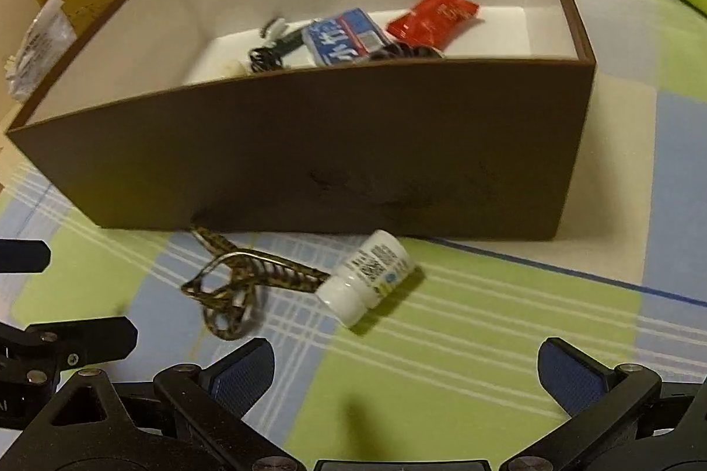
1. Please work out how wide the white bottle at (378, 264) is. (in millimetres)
~25 mm
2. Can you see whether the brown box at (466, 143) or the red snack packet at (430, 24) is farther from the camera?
the red snack packet
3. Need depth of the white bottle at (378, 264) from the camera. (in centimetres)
~20.0 cm
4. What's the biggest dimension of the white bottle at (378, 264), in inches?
~1.8 in
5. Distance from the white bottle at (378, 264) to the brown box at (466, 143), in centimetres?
~7.0 cm
